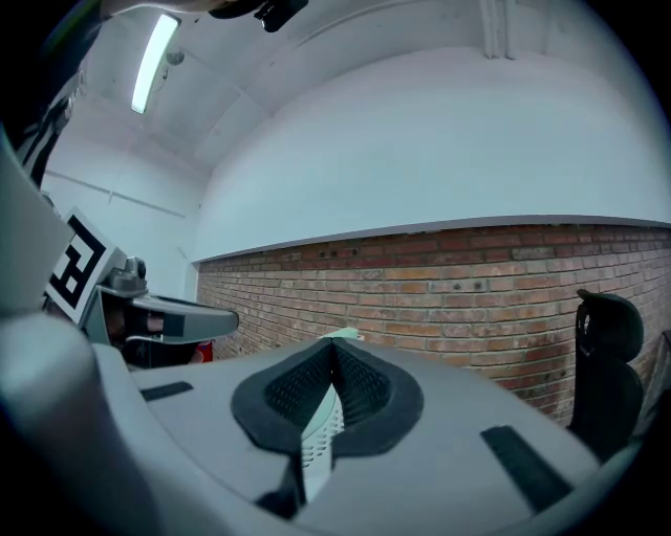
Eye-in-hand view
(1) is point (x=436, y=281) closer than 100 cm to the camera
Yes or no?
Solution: Yes
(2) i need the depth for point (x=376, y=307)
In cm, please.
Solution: 68.5 cm
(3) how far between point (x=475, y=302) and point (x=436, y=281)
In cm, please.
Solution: 17.8 cm
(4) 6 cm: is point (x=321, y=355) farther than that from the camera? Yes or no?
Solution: Yes
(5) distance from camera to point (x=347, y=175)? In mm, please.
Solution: 716 mm
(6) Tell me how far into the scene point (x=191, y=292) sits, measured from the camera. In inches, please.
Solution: 73.8 in
